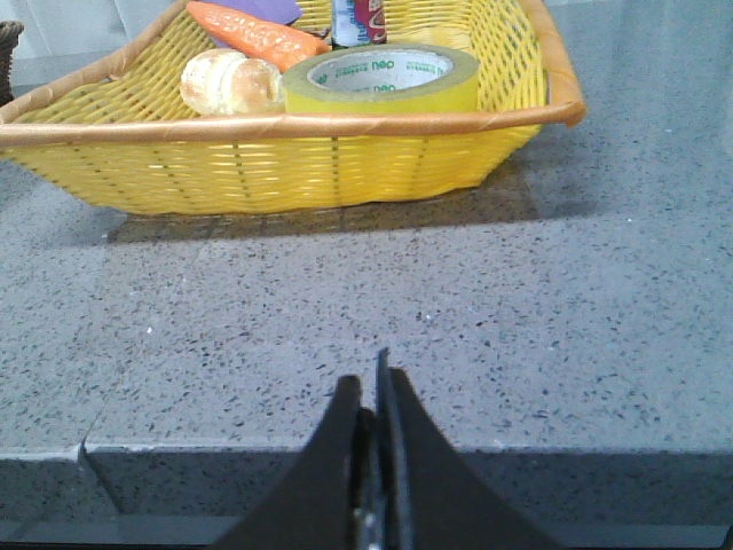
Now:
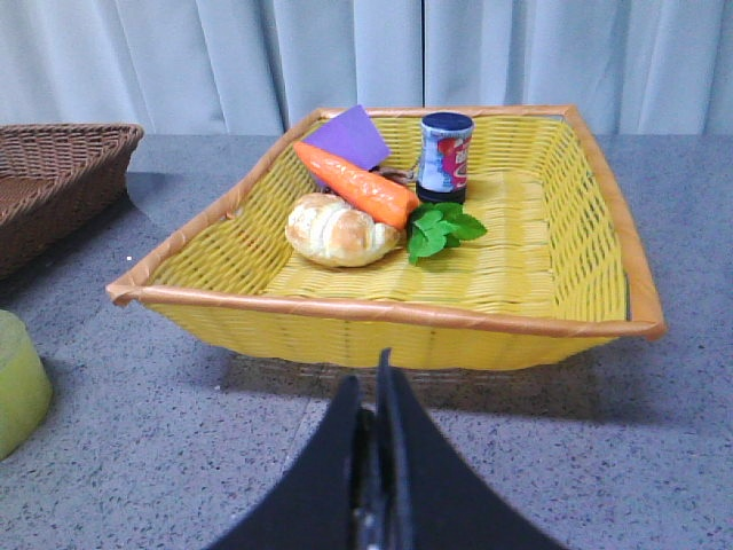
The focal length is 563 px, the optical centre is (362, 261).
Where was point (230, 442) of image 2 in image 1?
[117, 277]
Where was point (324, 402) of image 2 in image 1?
[228, 232]
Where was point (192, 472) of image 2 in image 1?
[70, 306]
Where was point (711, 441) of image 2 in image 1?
[652, 208]
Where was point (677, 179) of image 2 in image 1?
[604, 29]
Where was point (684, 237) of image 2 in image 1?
[613, 68]
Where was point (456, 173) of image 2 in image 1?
[371, 23]
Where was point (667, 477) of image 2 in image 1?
[605, 240]
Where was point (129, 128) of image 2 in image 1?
[6, 24]
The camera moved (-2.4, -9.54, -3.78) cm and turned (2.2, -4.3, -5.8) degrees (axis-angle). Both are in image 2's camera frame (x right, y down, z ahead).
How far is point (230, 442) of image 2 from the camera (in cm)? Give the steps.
Same point in image 1: (117, 277)
Lens distortion: small
With the camera's turn undone = (117, 277) rotated by (-2.2, 4.3, 5.8) degrees = (164, 276)
Parallax in y = 276 − 442 = -166 px
Pixels from centre = 276 − 261 = 15 px
Depth = (focal length × move down − pixels from centre × move ahead) / parallax = (563 × (-9.54) − 15 × (-3.78)) / (-166) = (-5371.02 − (-56.7)) / (-166) = -5314.32 / (-166) = 32.0 cm
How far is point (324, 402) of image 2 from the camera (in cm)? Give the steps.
Same point in image 1: (228, 232)
Lens distortion: small
With the camera's turn undone = (228, 232) rotated by (-2.2, 4.3, 5.8) degrees = (275, 243)
Parallax in y = 243 − 402 = -159 px
Pixels from centre = 243 − 261 = -18 px
Depth = (focal length × move down − pixels from centre × move ahead) / parallax = (563 × (-9.54) − (-18) × (-3.78)) / (-159) = (-5371.02 − 68.04) / (-159) = -5439.06 / (-159) = 34.2 cm
